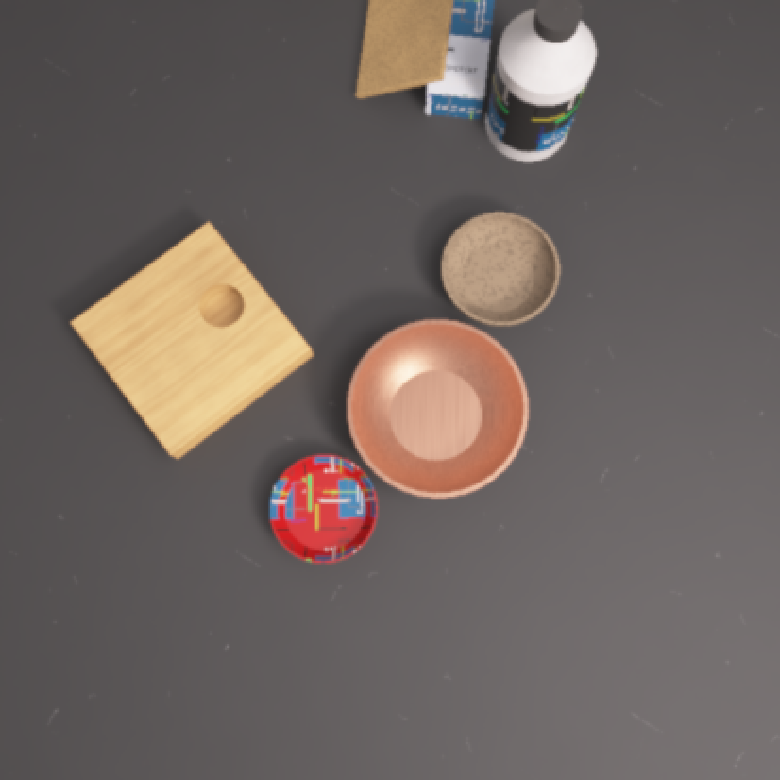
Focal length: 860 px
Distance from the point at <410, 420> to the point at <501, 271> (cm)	14
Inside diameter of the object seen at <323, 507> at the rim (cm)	8
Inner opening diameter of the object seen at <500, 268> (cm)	8
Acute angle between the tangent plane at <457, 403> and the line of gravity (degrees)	90
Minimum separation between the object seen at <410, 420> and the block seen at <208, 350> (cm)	4
